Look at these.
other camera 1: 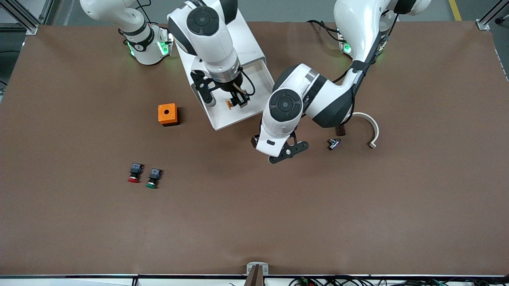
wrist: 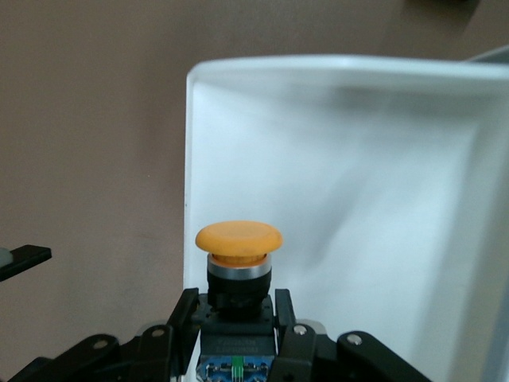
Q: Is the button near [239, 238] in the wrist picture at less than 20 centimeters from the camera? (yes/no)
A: yes
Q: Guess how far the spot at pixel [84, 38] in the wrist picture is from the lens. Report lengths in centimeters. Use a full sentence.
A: The spot at pixel [84, 38] in the wrist picture has a depth from the camera of 38 centimeters.
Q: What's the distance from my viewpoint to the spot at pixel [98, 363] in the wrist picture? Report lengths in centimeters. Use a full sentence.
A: The photo places the spot at pixel [98, 363] in the wrist picture at a depth of 10 centimeters.
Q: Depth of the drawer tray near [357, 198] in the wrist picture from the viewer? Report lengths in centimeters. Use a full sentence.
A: The camera sees the drawer tray near [357, 198] in the wrist picture at a depth of 21 centimeters.
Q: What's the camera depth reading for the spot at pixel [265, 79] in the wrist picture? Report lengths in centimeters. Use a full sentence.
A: The camera's distance to the spot at pixel [265, 79] in the wrist picture comes out to 18 centimeters.
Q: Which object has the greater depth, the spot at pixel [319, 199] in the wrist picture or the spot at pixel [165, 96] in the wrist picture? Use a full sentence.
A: Depth comparison of the spot at pixel [319, 199] in the wrist picture and the spot at pixel [165, 96] in the wrist picture: the farther is the spot at pixel [165, 96] in the wrist picture.
